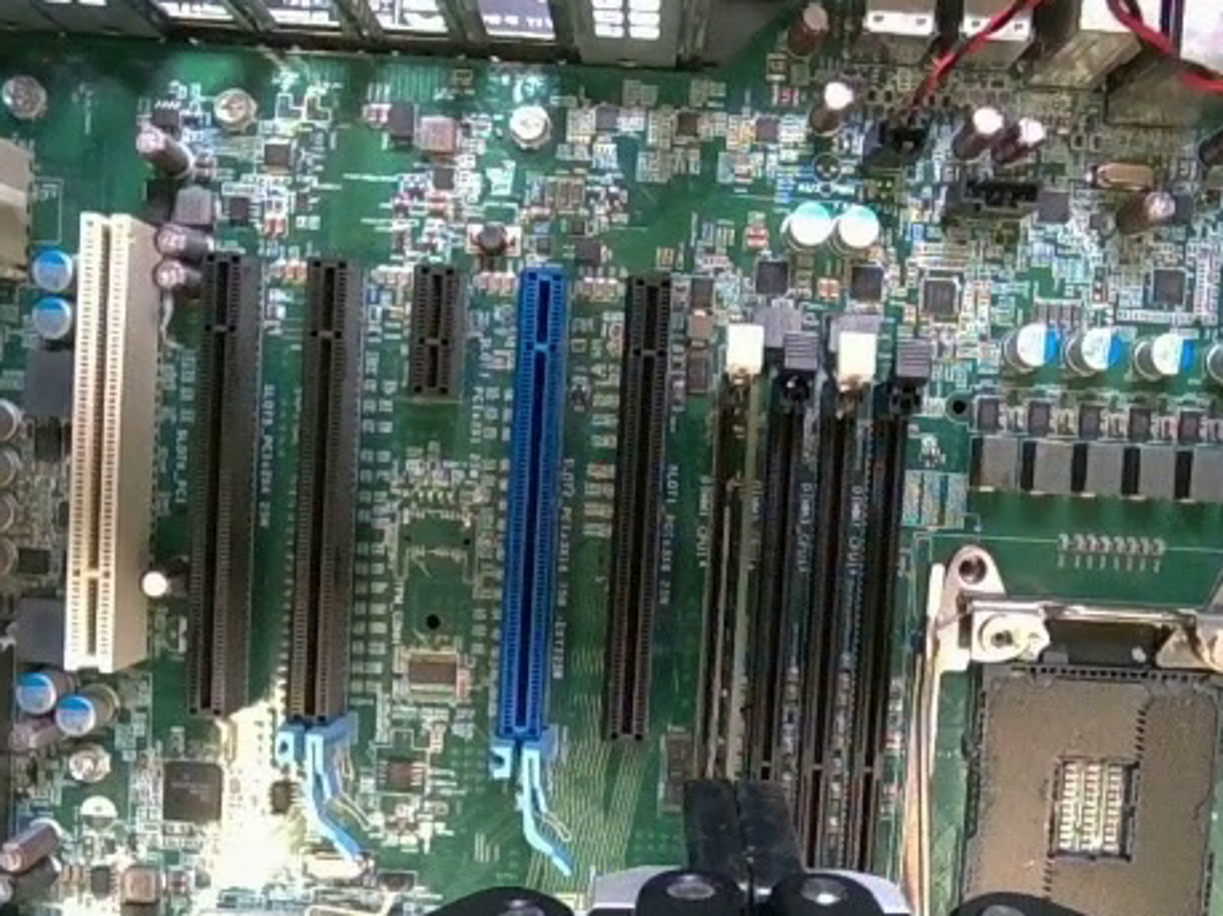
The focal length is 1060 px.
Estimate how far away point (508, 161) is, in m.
0.205
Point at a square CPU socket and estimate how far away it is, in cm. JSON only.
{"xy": [1096, 781], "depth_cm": 21.0}
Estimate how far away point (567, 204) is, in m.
0.205
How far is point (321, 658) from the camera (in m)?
0.199
